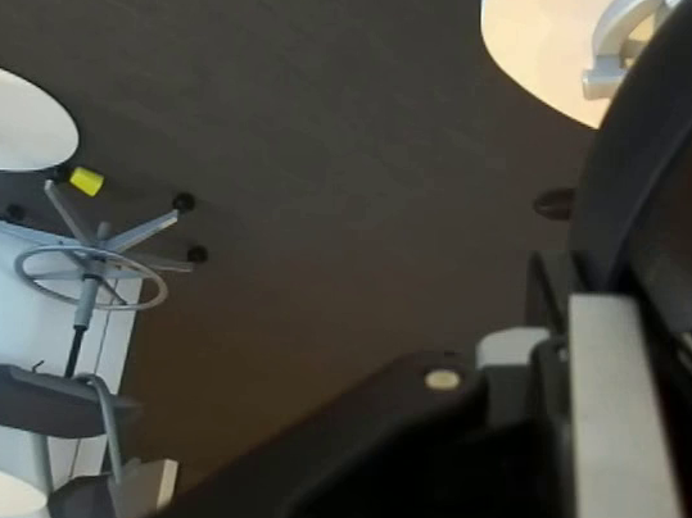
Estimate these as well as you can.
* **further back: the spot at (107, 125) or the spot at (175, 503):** the spot at (107, 125)
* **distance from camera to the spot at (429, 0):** 2.14 m
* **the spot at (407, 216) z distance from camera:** 3.07 m
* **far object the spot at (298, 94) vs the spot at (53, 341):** the spot at (53, 341)
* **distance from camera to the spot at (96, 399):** 2.90 m
